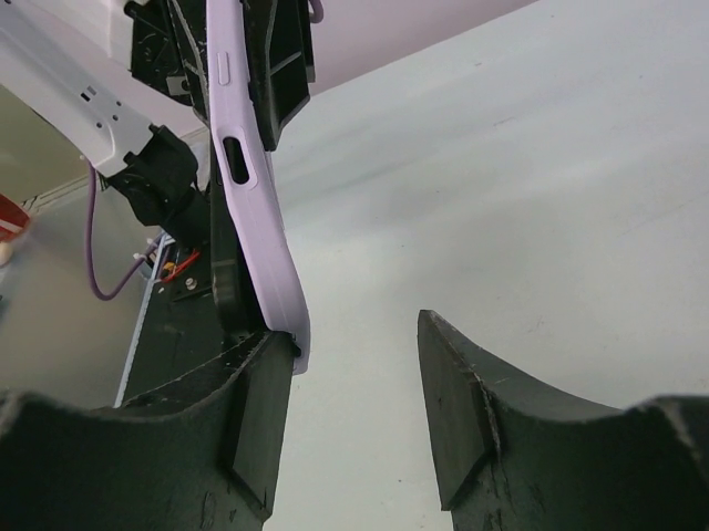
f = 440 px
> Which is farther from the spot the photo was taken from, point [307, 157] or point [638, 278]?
Point [307, 157].
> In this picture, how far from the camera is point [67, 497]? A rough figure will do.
4 cm.
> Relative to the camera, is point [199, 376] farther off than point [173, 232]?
No.
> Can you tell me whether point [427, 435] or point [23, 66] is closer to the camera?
Point [427, 435].
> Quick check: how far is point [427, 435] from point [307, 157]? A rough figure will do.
42 cm.
